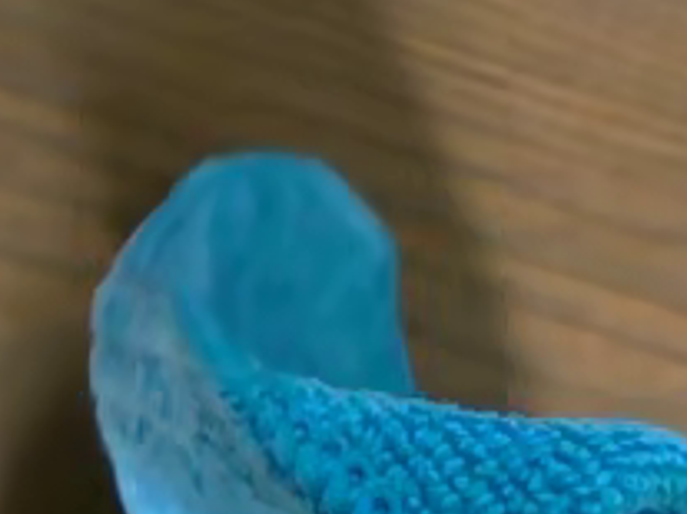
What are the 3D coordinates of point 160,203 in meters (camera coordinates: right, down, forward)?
(-0.040, -0.012, 0.258)

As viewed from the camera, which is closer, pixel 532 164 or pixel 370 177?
pixel 370 177

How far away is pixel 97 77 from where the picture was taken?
254mm

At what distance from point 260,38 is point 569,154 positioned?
0.10m

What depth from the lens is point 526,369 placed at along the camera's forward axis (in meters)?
0.30

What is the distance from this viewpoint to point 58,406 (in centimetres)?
24.4

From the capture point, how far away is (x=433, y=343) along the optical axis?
286 millimetres

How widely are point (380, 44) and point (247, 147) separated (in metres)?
0.05

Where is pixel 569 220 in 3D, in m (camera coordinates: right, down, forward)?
(0.066, -0.011, 0.308)

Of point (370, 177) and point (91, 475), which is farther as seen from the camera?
point (370, 177)

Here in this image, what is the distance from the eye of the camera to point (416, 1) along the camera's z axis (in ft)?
0.96

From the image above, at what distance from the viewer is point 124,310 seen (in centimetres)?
21.2

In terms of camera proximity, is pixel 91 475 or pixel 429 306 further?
pixel 429 306

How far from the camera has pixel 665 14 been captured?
1.082 feet

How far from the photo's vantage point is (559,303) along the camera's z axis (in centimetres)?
30.4

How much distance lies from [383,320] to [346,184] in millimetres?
36

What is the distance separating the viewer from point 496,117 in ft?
0.98

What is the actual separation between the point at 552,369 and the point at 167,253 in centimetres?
13.0

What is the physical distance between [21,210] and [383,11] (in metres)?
0.10

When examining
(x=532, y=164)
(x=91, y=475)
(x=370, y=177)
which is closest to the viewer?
(x=91, y=475)

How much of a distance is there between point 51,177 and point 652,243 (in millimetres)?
173

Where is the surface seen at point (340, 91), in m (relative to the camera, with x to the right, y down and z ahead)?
(0.000, -0.041, 0.279)

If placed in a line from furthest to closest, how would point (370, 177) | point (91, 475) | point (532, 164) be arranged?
point (532, 164) > point (370, 177) > point (91, 475)
